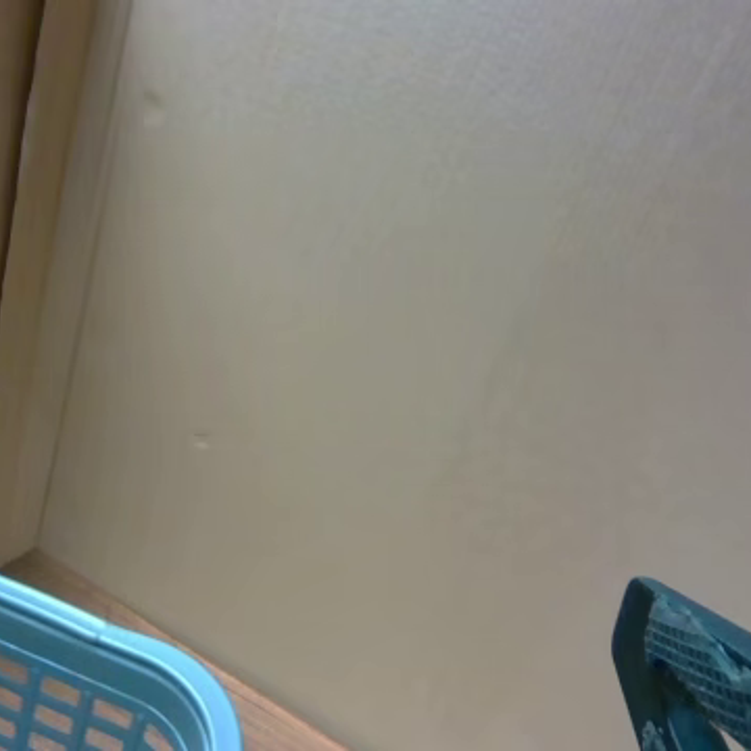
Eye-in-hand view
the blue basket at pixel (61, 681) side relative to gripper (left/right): Left
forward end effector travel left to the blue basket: 0.213 metres
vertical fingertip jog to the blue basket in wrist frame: Down: 0.271 metres
